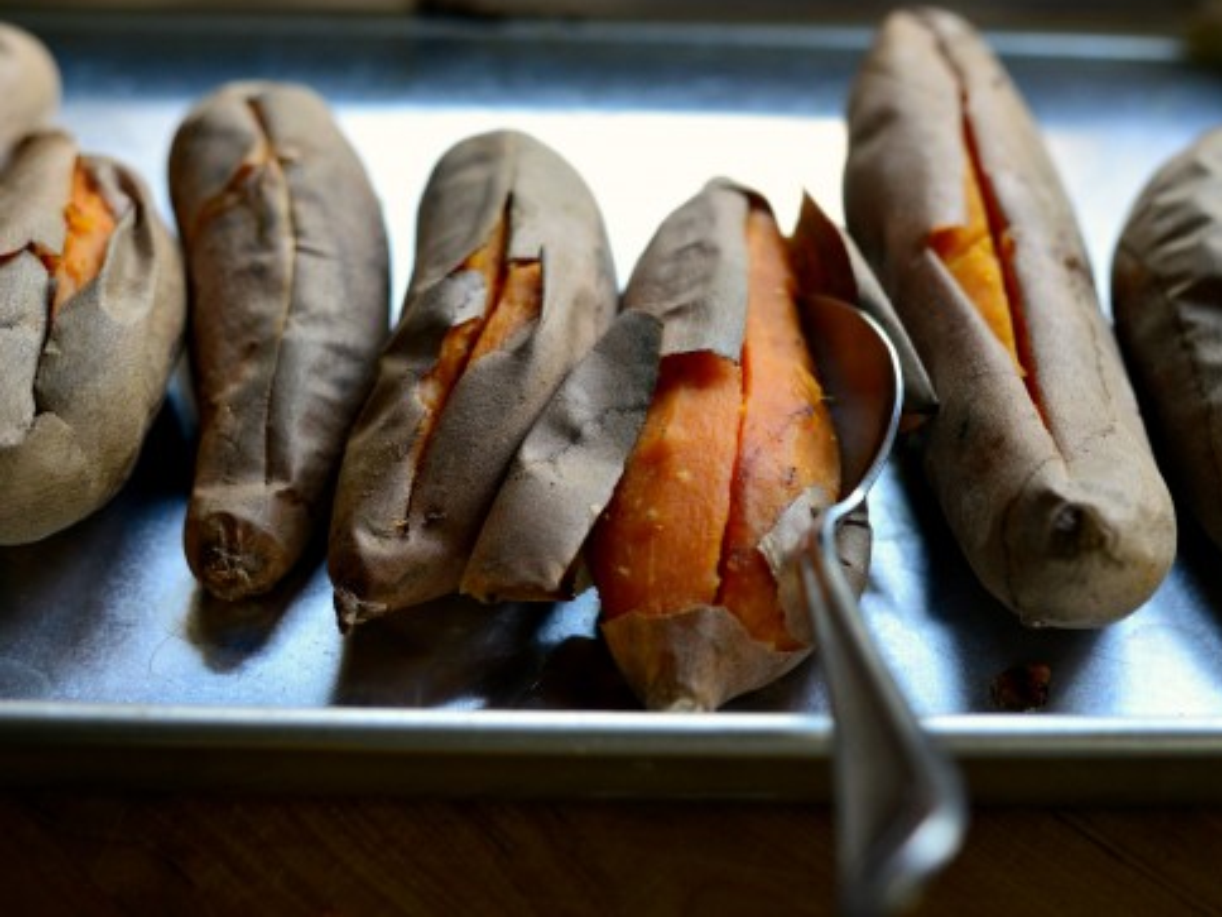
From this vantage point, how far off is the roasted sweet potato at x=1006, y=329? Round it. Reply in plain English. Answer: It's about 63 cm away.
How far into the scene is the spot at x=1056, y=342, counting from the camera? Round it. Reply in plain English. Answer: I'd say 63 cm.
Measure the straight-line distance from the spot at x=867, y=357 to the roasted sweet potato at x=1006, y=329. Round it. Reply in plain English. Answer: Around 3 cm.
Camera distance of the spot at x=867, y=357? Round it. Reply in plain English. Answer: About 63 cm.
